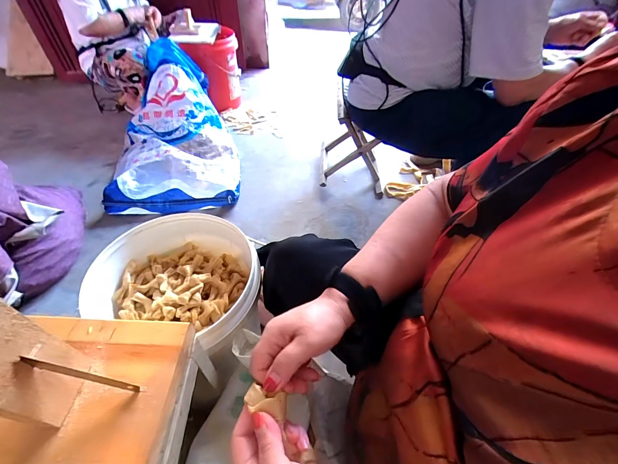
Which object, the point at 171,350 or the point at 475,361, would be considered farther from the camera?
the point at 171,350

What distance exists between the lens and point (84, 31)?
121.5 cm

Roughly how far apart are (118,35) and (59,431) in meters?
1.743

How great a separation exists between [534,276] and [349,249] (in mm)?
291

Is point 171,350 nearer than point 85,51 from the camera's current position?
Yes

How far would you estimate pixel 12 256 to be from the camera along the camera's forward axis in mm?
785

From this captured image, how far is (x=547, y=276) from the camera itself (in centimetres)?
17.9

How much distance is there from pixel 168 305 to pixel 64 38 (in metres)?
2.119

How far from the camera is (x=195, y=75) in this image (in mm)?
1401

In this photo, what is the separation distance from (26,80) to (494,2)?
2.737 m

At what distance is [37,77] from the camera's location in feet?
6.525

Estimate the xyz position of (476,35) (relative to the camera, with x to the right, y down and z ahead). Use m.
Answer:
(0.393, -0.460, 0.689)

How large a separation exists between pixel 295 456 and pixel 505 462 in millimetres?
185

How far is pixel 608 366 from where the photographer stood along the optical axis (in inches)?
5.58

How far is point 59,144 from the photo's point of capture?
4.695ft

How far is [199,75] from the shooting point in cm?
142.6

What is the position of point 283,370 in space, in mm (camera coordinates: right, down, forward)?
(-23, 128, 279)

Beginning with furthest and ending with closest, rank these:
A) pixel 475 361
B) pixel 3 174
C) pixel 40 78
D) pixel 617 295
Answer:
pixel 40 78, pixel 3 174, pixel 475 361, pixel 617 295

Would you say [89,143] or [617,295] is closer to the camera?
[617,295]

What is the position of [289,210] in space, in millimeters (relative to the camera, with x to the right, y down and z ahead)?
(-77, -86, 1163)

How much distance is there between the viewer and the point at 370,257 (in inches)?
13.67

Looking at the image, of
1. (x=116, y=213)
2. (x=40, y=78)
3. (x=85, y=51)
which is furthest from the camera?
(x=40, y=78)

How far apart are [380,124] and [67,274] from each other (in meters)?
1.056
